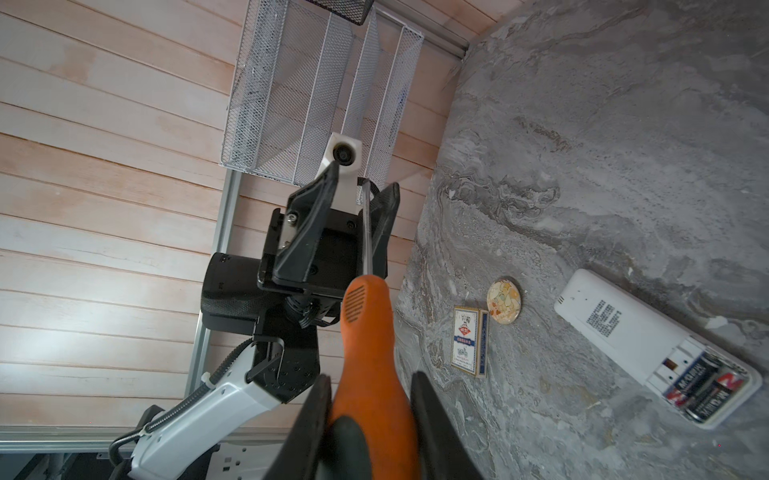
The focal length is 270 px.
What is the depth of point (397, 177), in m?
0.69
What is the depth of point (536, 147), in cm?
37.9
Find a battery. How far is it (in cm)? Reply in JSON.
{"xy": [677, 397], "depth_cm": 20.3}
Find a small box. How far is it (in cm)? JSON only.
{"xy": [471, 319], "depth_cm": 40.6}
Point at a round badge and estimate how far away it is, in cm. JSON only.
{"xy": [503, 297], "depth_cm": 37.2}
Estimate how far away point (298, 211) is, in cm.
19.7
